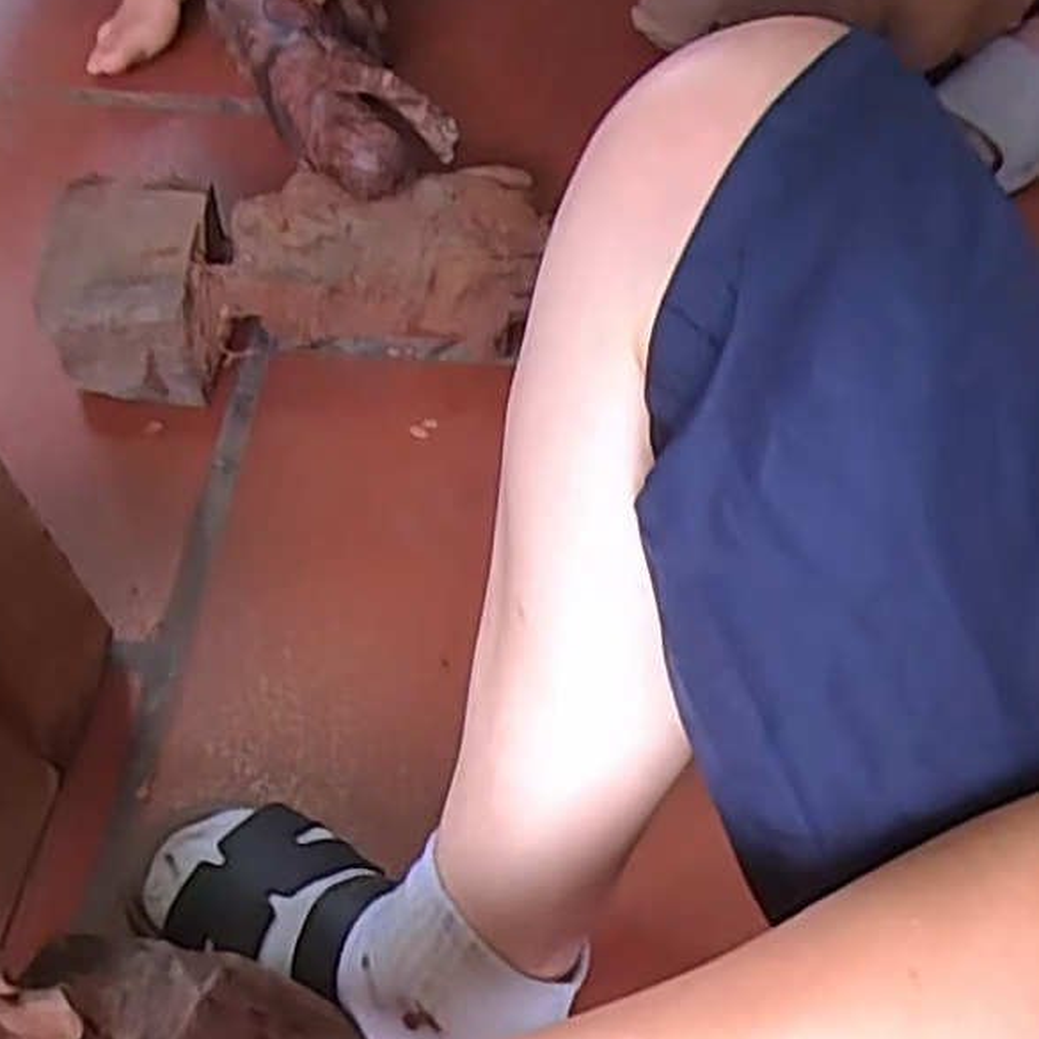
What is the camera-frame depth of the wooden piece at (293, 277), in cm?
75.0
